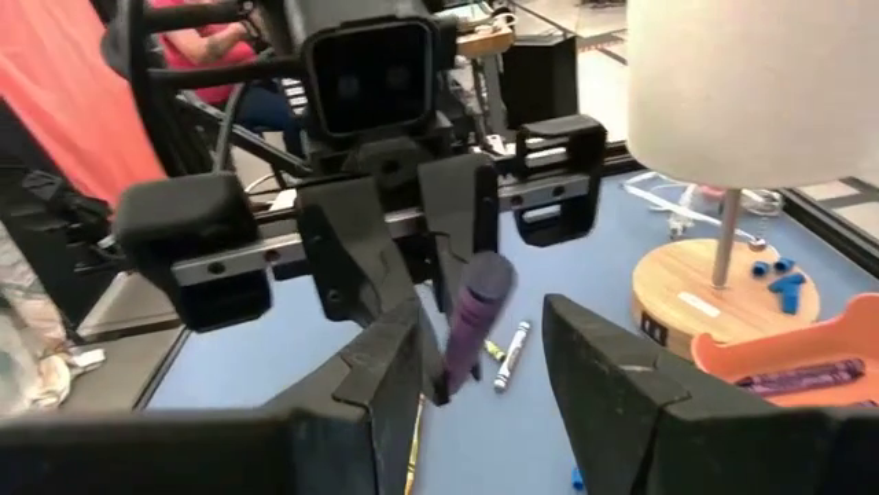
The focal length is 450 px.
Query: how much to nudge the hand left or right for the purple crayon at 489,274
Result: Compared with the fingertips, the purple crayon at 489,274 sits off to the side by 0.001 m to the right.
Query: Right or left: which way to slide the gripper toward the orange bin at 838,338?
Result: Horizontally, the orange bin is offset from the gripper to the right.
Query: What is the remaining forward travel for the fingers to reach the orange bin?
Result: Measured along the approach axis, the fingertips are short of the orange bin by 0.191 m.
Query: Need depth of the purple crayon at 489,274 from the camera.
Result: The image puts the purple crayon at 489,274 at a depth of 0.100 m.
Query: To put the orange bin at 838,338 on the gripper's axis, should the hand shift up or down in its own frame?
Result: In the gripper frame, the vertical direction toward the orange bin at 838,338 is down.
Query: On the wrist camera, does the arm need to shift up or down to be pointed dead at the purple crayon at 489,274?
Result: To face the purple crayon at 489,274 head-on, the arm should shift in its camera frame up.
